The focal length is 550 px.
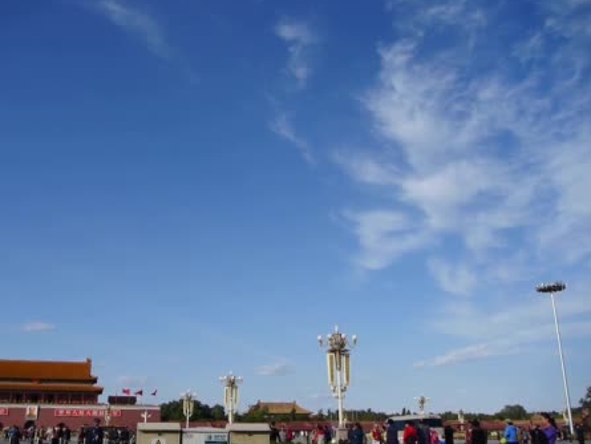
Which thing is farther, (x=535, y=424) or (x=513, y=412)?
(x=513, y=412)

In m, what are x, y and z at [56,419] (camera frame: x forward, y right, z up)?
(47.00, -21.01, -17.36)

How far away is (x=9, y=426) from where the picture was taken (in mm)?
45451

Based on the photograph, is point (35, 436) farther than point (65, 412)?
No

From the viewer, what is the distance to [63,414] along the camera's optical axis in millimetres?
47346

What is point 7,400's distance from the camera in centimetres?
4787

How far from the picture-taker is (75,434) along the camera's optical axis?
149 feet

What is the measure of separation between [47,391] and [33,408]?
3619 mm

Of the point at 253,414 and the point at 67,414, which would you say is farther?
the point at 253,414

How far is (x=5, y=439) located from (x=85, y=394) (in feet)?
37.9

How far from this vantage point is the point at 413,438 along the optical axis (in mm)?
14059

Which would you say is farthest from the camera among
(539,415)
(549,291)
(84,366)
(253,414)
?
(253,414)

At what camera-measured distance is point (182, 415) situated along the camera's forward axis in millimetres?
65879

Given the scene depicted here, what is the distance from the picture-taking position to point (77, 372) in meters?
53.5

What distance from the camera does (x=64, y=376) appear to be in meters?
52.1

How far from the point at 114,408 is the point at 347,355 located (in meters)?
29.3

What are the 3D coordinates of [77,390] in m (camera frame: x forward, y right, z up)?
(50.51, -20.52, -15.85)

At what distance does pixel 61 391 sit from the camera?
50.2 metres

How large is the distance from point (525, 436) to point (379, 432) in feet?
33.1

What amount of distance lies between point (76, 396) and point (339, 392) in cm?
3347

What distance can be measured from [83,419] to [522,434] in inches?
1414

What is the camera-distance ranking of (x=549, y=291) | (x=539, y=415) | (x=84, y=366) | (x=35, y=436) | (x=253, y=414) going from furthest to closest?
(x=253, y=414)
(x=84, y=366)
(x=549, y=291)
(x=35, y=436)
(x=539, y=415)

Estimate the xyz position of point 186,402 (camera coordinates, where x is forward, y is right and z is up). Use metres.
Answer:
(42.81, -8.59, -14.16)
